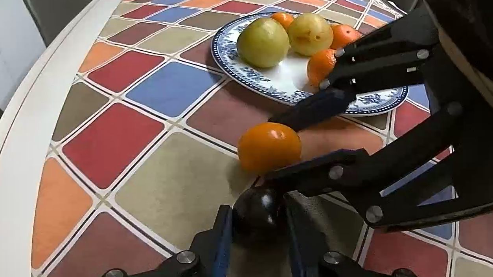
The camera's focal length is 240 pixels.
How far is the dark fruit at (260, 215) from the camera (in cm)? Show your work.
True size ≈ 2.3 cm
Endpoints: (233, 217), (281, 214)
Size in the image = √((281 − 233)² + (217 − 214)²) = 48 px
Depth = focal length × true size / size in the image = 240 × 2.3 / 48 = 11.5 cm
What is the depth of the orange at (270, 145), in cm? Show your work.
True size ≈ 3.6 cm
Endpoints: (238, 157), (298, 135)
Size in the image = √((298 − 238)² + (157 − 135)²) = 64 px
Depth = focal length × true size / size in the image = 240 × 3.6 / 64 = 13.5 cm
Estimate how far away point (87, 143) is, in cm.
15.4
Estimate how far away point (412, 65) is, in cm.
10.1
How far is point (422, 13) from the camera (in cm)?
9.9
